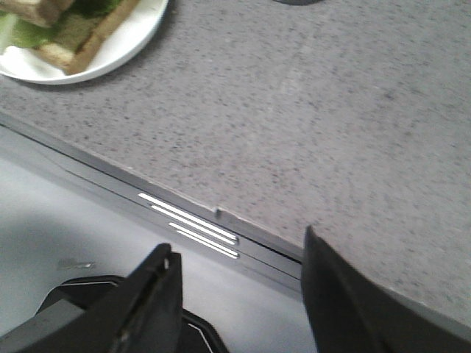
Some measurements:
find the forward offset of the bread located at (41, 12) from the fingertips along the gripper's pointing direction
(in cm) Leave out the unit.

17.3

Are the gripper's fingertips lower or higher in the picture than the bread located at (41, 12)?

lower

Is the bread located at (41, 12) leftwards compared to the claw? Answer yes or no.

yes

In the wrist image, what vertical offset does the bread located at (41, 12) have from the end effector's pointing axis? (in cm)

8.3 up

